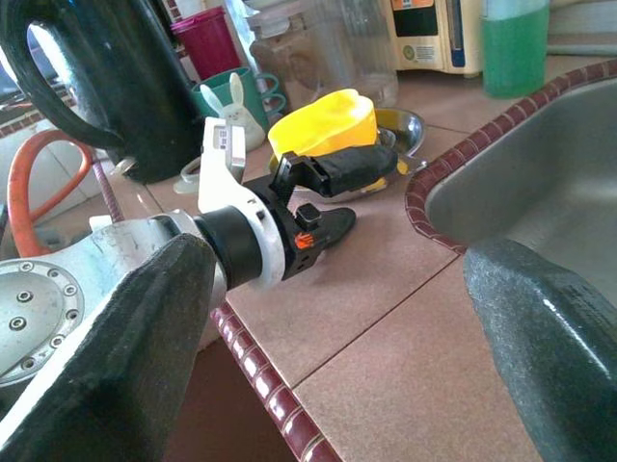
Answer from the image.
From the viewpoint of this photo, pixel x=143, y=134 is 494 millimetres away.
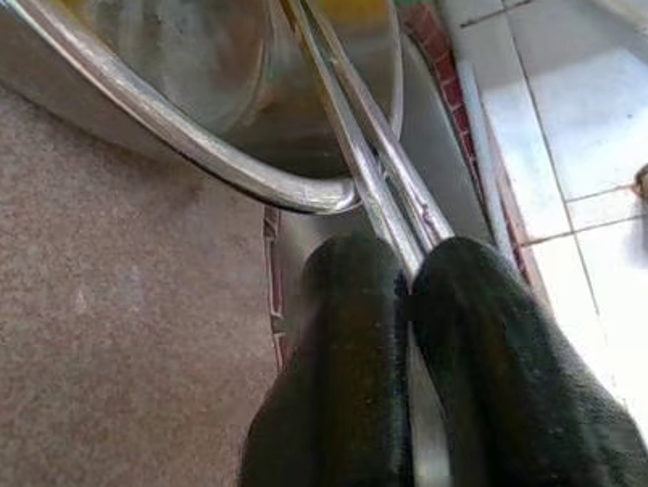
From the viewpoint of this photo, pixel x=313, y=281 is 96 millimetres away.
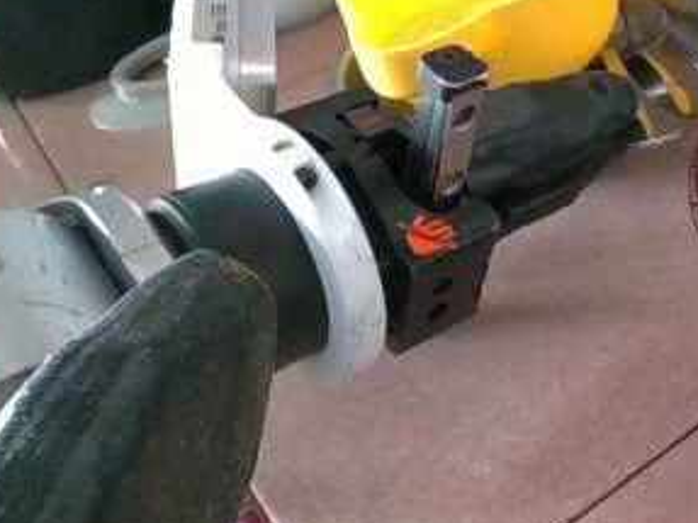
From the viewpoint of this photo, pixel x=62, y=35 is 516 millimetres away.
